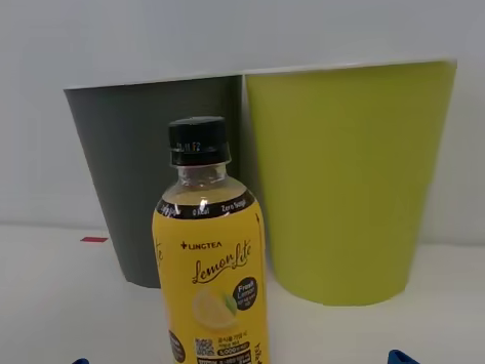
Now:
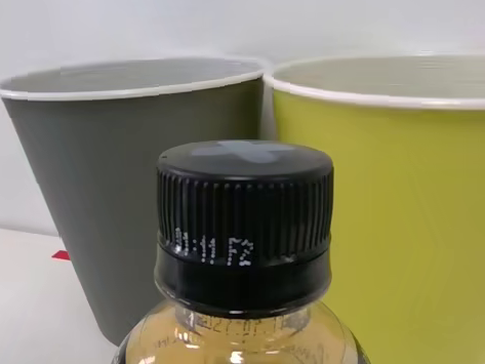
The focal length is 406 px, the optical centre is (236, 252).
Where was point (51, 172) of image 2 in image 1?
[101, 140]
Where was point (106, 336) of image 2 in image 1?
[132, 282]
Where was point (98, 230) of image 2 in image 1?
[132, 181]
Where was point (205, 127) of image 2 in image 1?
[205, 103]
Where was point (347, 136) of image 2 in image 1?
[291, 92]
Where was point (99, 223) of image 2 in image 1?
[133, 174]
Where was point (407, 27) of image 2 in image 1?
[340, 46]
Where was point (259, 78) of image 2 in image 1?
[240, 75]
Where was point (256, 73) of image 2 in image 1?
[238, 71]
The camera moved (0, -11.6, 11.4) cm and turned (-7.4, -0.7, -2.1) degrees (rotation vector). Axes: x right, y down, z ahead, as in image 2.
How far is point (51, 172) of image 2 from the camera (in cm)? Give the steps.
In image 1: (101, 140)
Lens distortion: small
With the camera's turn undone = (101, 140) rotated by (7.4, 0.7, 2.1) degrees = (106, 77)
Disparity in y = 77 - 172 = -95 px
Pixels from centre = 77 - 252 = -175 px
Depth = (focal length * move down - pixels from centre * move ahead) / disparity = (406 * (-11.6) - (-175) * 11.4) / (-95) = (-4709.6 - (-1995)) / (-95) = -2714.6 / (-95) = 28.6 cm
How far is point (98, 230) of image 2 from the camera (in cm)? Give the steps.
In image 1: (132, 181)
Lens distortion: small
With the camera's turn undone = (132, 181) rotated by (7.4, 0.7, 2.1) degrees = (138, 122)
Disparity in y = 122 - 230 = -108 px
Pixels from centre = 122 - 252 = -130 px
Depth = (focal length * move down - pixels from centre * move ahead) / disparity = (406 * (-11.6) - (-130) * 11.4) / (-108) = (-4709.6 - (-1482)) / (-108) = -3227.6 / (-108) = 29.9 cm
